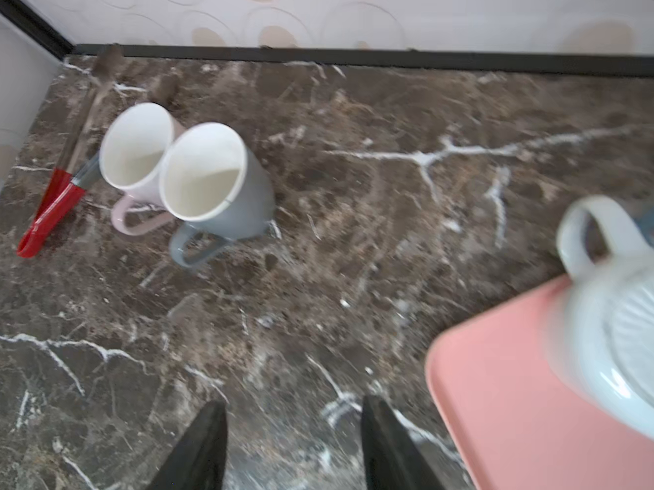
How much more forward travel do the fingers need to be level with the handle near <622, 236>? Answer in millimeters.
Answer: 103 millimeters.
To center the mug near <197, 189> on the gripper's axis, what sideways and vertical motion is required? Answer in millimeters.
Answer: 86 millimeters left, 22 millimeters down.
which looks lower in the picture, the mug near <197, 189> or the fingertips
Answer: The fingertips.
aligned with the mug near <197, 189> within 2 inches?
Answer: No.
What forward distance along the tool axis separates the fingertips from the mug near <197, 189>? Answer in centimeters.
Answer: 22.8 centimeters.
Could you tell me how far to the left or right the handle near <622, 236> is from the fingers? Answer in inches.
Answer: 7.5 inches right.
